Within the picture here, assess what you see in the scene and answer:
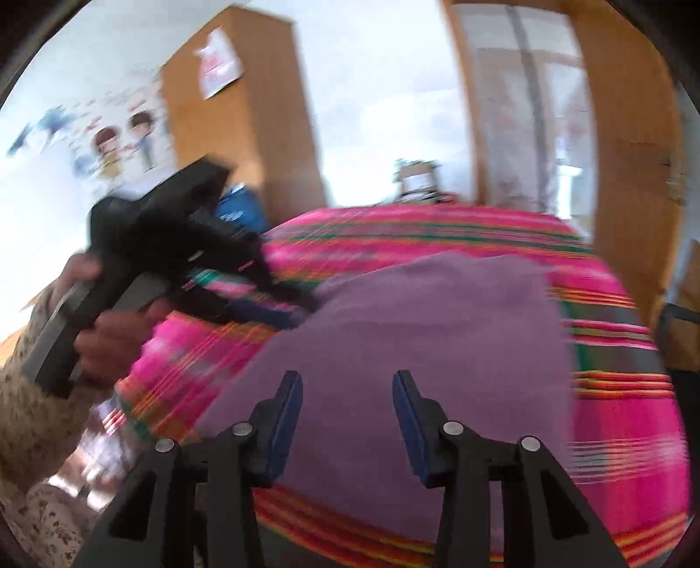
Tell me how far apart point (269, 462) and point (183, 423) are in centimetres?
17.9

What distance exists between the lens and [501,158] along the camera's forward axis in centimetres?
127.7

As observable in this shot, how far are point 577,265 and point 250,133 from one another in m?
1.38

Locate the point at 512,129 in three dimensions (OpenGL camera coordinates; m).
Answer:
(0.992, 1.078, -1.138)

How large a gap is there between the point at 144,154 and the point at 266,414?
2037 millimetres

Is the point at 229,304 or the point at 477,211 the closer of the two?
the point at 229,304

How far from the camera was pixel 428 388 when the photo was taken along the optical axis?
0.531 feet

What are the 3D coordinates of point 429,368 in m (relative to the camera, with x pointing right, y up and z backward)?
(0.056, -0.042, -0.175)

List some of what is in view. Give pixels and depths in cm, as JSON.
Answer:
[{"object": "tall brown wooden cupboard", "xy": [245, 117], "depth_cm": 101.6}]

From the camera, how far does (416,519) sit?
0.11 metres

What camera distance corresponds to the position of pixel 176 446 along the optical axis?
6.1 centimetres

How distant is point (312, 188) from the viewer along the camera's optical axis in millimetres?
1542

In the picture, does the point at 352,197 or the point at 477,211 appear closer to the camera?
the point at 477,211

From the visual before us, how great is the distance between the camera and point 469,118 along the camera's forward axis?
3.440ft

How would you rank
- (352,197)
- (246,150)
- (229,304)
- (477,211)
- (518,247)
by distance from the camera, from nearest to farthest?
1. (229,304)
2. (518,247)
3. (477,211)
4. (246,150)
5. (352,197)

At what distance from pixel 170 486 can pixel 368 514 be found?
110mm

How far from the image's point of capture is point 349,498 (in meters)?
0.12

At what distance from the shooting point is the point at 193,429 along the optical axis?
179 millimetres
